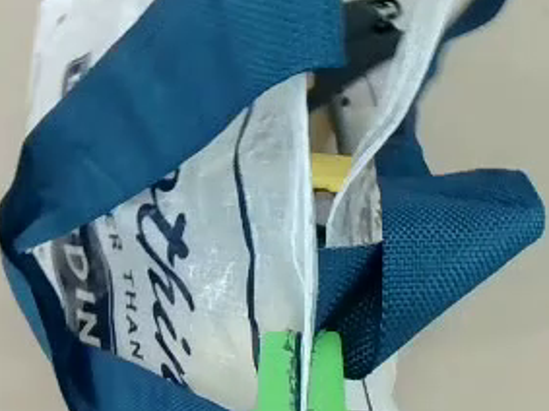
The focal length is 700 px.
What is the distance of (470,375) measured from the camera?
492mm

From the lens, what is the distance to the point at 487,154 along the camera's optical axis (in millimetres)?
468

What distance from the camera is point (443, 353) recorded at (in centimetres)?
48.9

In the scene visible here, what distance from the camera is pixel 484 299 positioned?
0.483 metres

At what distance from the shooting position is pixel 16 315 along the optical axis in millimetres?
481

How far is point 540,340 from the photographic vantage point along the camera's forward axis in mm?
489

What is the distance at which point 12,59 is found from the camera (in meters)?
0.455

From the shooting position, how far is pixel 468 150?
1.531 feet

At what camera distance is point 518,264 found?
480 millimetres

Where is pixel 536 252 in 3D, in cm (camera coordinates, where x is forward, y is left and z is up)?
(47.9, -18.7, -3.6)
